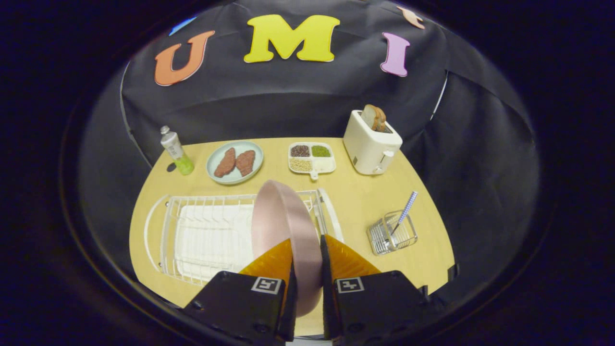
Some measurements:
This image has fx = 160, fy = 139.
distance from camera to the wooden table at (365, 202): 458 mm
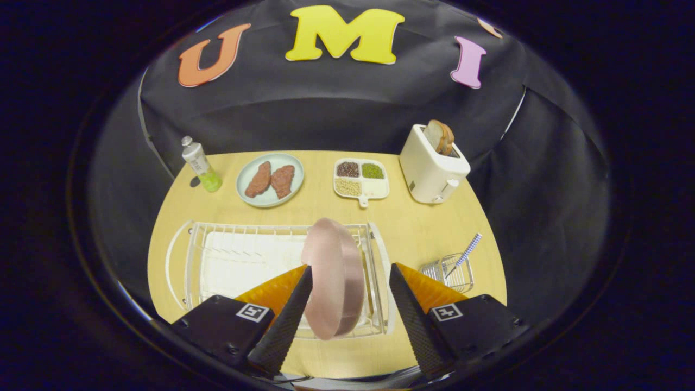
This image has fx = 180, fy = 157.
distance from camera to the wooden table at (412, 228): 456 mm
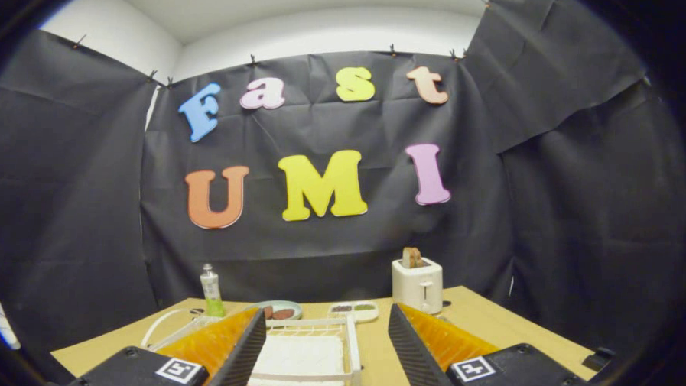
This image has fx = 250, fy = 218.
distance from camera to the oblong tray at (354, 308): 733 mm
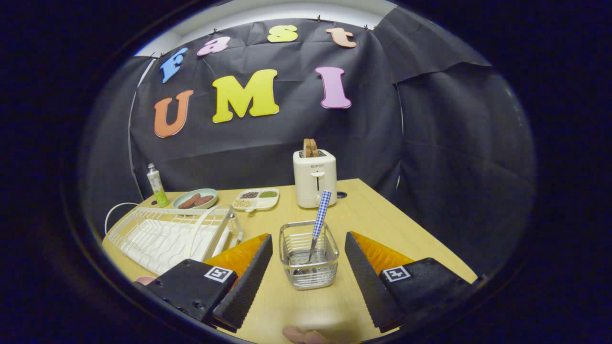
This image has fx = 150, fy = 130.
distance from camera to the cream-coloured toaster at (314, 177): 419 mm
